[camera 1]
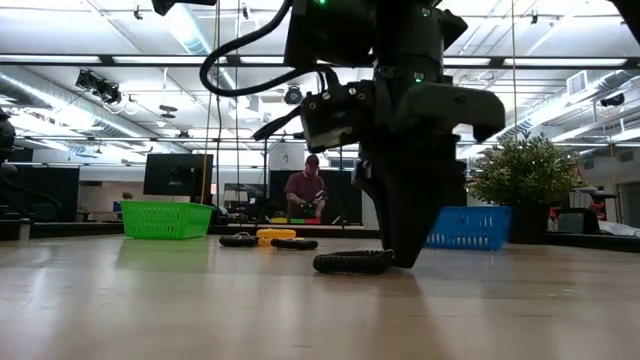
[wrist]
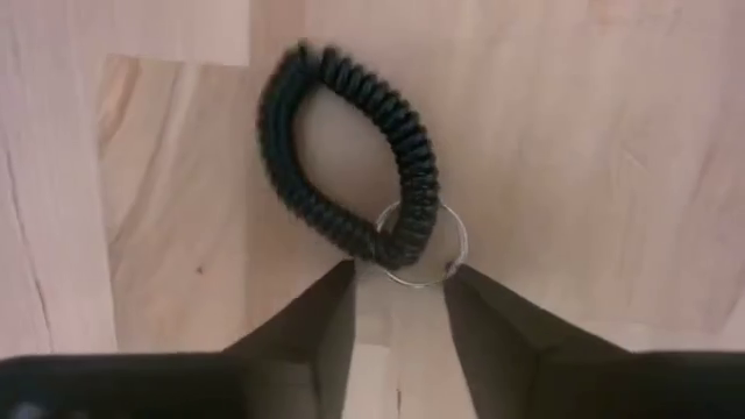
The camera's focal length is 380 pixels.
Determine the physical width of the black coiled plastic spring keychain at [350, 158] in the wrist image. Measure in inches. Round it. 2 in
